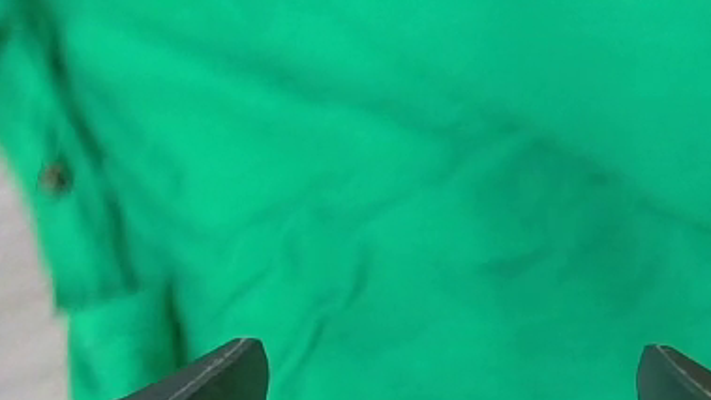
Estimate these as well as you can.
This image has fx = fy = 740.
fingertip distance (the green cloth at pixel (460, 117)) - 17 centimetres
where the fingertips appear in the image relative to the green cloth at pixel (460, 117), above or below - below
